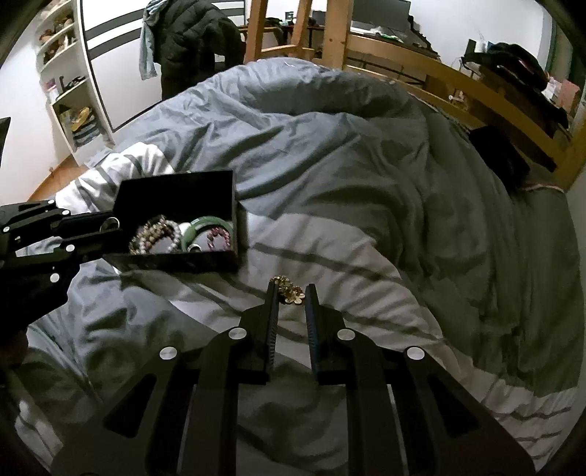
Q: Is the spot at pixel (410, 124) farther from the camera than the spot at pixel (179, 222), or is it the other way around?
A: The spot at pixel (410, 124).
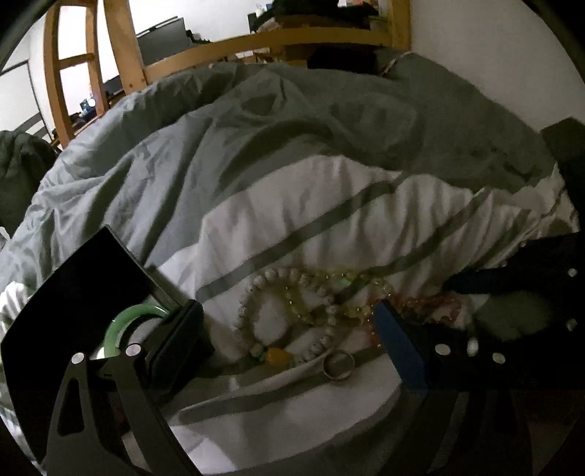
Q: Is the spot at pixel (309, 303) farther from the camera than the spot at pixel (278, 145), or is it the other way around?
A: The spot at pixel (278, 145).
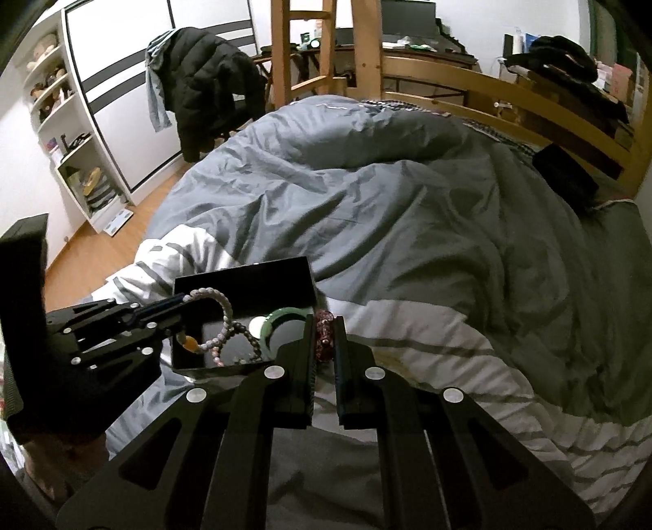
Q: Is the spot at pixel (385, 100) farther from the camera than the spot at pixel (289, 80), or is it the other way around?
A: The spot at pixel (385, 100).
